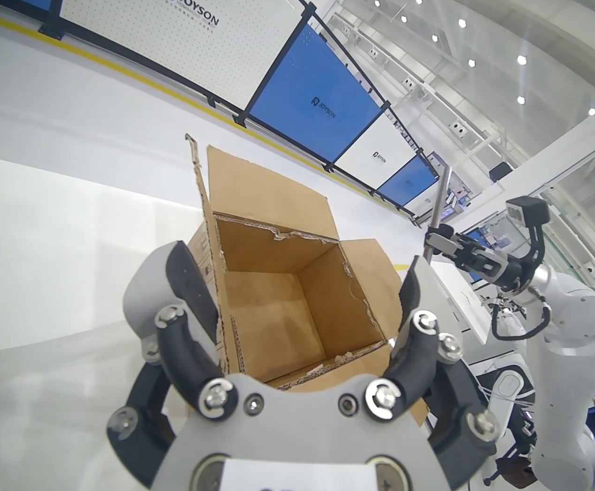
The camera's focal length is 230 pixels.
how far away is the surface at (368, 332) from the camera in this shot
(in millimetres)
425 mm
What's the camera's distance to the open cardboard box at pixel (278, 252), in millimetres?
462 mm
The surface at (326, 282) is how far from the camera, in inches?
19.8 in
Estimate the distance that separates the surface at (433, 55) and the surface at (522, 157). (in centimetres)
429.9 cm
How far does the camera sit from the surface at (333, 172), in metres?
3.483 m
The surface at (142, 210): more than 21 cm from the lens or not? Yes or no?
Yes
